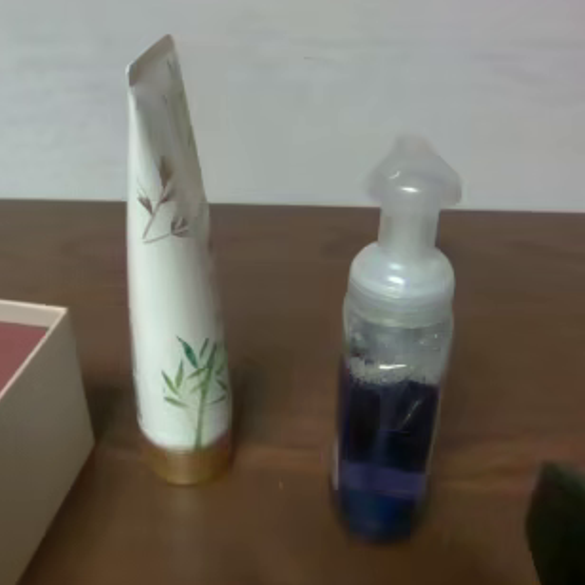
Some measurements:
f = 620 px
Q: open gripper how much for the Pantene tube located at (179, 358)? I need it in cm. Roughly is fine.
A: 3
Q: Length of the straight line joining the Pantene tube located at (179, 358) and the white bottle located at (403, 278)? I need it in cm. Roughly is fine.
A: 10
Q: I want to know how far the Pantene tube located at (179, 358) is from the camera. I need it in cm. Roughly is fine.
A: 27
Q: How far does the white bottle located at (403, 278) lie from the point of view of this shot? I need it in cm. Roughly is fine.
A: 23
